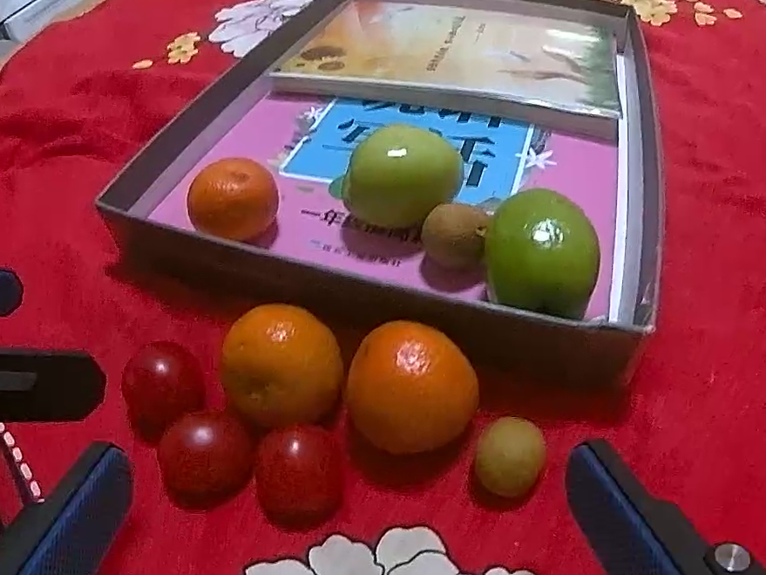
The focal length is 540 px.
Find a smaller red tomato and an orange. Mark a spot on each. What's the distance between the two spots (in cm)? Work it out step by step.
Smaller red tomato: pixel (302, 458), depth ≈ 15.8 cm
Orange: pixel (413, 391), depth ≈ 15.2 cm
Gap in the image plane ≈ 4.0 cm
Depth gap = 15.8 − 15.2 = 0.6 cm
Total distance = √(gap in the image plane² + depth gap²) = √(4.0² + 0.6²) = 4.0 cm
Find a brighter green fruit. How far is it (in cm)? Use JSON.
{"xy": [539, 242], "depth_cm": 15.9}
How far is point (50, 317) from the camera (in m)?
0.219
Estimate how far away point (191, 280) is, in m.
0.222
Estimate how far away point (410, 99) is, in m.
0.284
